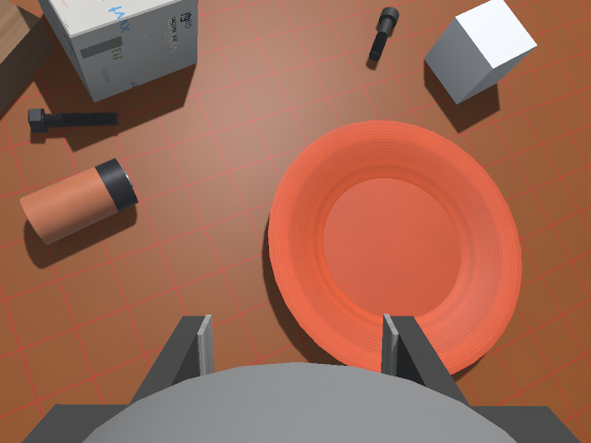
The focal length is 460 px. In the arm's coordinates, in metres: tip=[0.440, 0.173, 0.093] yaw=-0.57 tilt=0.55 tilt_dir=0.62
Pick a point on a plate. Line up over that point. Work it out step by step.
Plate: at (394, 244)
Spot straight below the gripper: (252, 353)
Error right in the image ≈ 0.084 m
Error up in the image ≈ 0.063 m
Image right, in the arm's axes = (cos(yaw), sin(yaw)) = (cos(-0.57), sin(-0.57)) = (0.842, -0.540)
Image up, in the arm's axes = (-sin(yaw), cos(yaw)) = (0.540, 0.842)
Move = error right × image right + error up × image up = 0.084 × (0.842, -0.540) + 0.063 × (0.540, 0.842) = (0.105, 0.008) m
New position = tip + move = (0.440, 0.173) + (0.105, 0.008) = (0.545, 0.181) m
Distance to move = √(0.105² + 0.008²) = 0.105 m
Lined up to begin with (within 0.02 m)? 0.105 ≥ 0.02, so no
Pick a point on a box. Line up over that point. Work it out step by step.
Box: at (124, 34)
Spot straight below the gripper: (252, 353)
Error right in the image ≈ -0.074 m
Error up in the image ≈ 0.154 m
Image right, in the arm's axes = (cos(yaw), sin(yaw)) = (cos(-0.57), sin(-0.57)) = (0.842, -0.540)
Image up, in the arm's axes = (-sin(yaw), cos(yaw)) = (0.540, 0.842)
Move = error right × image right + error up × image up = -0.074 × (0.842, -0.540) + 0.154 × (0.540, 0.842) = (0.021, 0.170) m
New position = tip + move = (0.440, 0.173) + (0.021, 0.170) = (0.461, 0.343) m
Distance to move = √(0.021² + 0.170²) = 0.171 m
Lined up to begin with (within 0.02 m)? 0.171 ≥ 0.02, so no
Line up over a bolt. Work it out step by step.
Bolt: at (69, 119)
Spot straight below the gripper: (252, 353)
Error right in the image ≈ -0.105 m
Error up in the image ≈ 0.124 m
Image right, in the arm's axes = (cos(yaw), sin(yaw)) = (cos(-0.57), sin(-0.57)) = (0.842, -0.540)
Image up, in the arm's axes = (-sin(yaw), cos(yaw)) = (0.540, 0.842)
Move = error right × image right + error up × image up = -0.105 × (0.842, -0.540) + 0.124 × (0.540, 0.842) = (-0.021, 0.161) m
New position = tip + move = (0.440, 0.173) + (-0.021, 0.161) = (0.419, 0.334) m
Distance to move = √((-0.021)² + 0.161²) = 0.162 m
Lined up to begin with (within 0.02 m)? 0.162 ≥ 0.02, so no
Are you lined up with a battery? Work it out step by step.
Battery: at (78, 200)
Spot straight below the gripper: (252, 353)
Error right in the image ≈ -0.090 m
Error up in the image ≈ 0.072 m
Image right, in the arm's axes = (cos(yaw), sin(yaw)) = (cos(-0.57), sin(-0.57)) = (0.842, -0.540)
Image up, in the arm's axes = (-sin(yaw), cos(yaw)) = (0.540, 0.842)
Move = error right × image right + error up × image up = -0.090 × (0.842, -0.540) + 0.072 × (0.540, 0.842) = (-0.037, 0.109) m
New position = tip + move = (0.440, 0.173) + (-0.037, 0.109) = (0.403, 0.282) m
Distance to move = √((-0.037)² + 0.109²) = 0.115 m
Lined up (within 0.02 m)? 0.115 ≥ 0.02, so no
